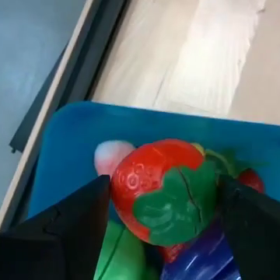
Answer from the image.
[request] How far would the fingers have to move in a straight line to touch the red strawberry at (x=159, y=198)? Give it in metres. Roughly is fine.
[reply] 0.02
